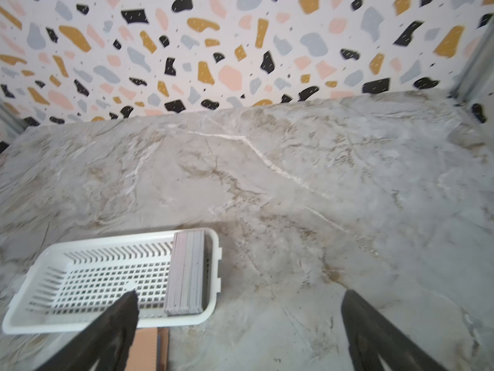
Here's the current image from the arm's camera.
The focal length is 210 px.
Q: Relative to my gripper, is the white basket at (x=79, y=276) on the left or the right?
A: left
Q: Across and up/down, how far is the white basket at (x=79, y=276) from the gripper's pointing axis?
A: 25.1 centimeters to the left and 17.3 centimeters down
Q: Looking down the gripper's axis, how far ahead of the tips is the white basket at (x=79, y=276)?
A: 16.3 centimeters
